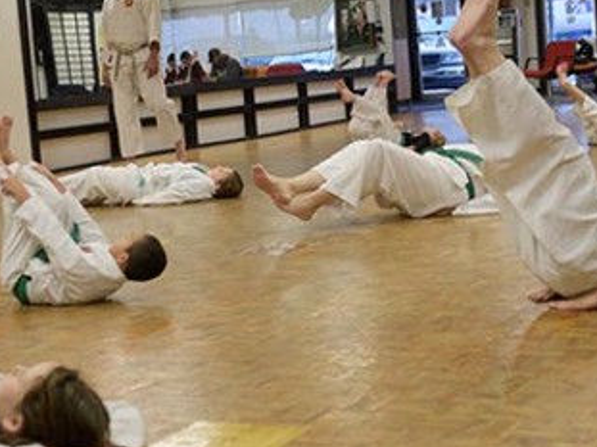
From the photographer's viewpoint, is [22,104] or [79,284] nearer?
[79,284]

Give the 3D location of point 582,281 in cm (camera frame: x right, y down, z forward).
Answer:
(88, 18, 382)

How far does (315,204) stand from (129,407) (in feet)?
9.42

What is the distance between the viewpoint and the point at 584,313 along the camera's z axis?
3.80m

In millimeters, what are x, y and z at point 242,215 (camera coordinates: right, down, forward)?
(-308, -44, 6901)

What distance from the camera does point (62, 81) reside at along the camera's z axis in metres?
13.7

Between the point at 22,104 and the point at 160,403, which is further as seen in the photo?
the point at 22,104

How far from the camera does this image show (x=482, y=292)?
4289 millimetres

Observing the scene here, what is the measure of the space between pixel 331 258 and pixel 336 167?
27.2 inches

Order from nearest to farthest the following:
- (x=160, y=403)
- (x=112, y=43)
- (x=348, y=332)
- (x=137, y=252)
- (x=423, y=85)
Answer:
(x=160, y=403), (x=348, y=332), (x=137, y=252), (x=112, y=43), (x=423, y=85)

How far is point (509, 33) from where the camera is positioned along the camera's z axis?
2020 cm

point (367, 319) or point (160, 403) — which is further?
point (367, 319)

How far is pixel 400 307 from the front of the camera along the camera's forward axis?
13.6ft

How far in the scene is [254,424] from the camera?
291 cm

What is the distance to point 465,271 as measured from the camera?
472 centimetres

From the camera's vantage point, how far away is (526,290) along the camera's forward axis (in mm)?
4243

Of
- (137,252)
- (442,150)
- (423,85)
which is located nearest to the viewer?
(137,252)

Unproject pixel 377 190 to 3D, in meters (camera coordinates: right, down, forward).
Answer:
(0.38, -0.16, 6.06)

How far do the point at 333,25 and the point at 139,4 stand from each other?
7.26 metres

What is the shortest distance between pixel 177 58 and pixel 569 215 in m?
12.3

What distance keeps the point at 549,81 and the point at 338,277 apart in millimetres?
14614

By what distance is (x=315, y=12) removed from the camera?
662 inches

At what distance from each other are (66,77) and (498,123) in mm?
10691
